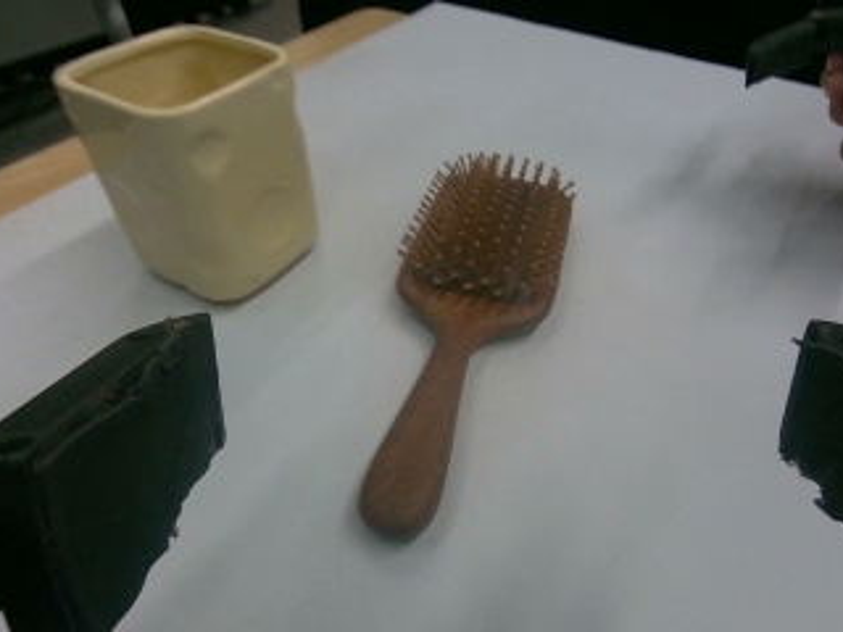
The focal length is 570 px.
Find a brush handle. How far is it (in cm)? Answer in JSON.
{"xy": [407, 475], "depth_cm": 21.8}
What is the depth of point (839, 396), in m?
0.075
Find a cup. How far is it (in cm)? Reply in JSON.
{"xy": [201, 206], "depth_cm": 25.7}
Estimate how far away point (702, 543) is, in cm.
21.9
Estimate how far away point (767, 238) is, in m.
0.354
